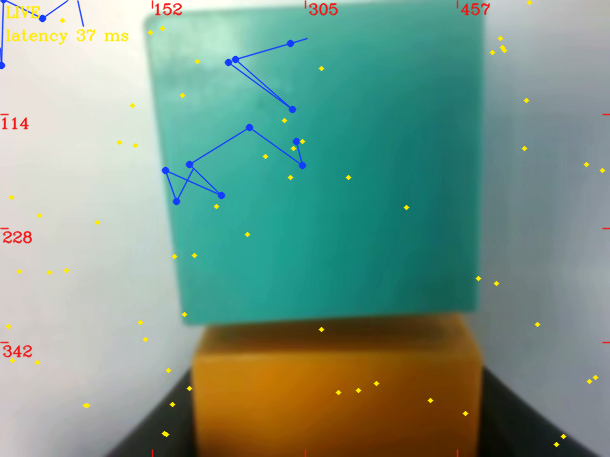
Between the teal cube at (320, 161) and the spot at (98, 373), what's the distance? 10.2 cm
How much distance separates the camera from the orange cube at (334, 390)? Its depth is about 8.1 cm.
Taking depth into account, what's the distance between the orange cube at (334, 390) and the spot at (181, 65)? Somewhere around 5.8 cm.
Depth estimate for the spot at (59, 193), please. 12.1 cm from the camera.
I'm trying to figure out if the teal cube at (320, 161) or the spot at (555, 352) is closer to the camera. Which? It's the teal cube at (320, 161).
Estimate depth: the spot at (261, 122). The spot at (261, 122) sits about 7.1 cm away.
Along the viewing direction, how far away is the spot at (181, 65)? Roughly 7.0 cm.
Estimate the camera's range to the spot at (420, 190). Approximately 7.4 cm.
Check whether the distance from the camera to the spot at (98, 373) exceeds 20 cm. No
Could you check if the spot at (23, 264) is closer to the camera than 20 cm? Yes
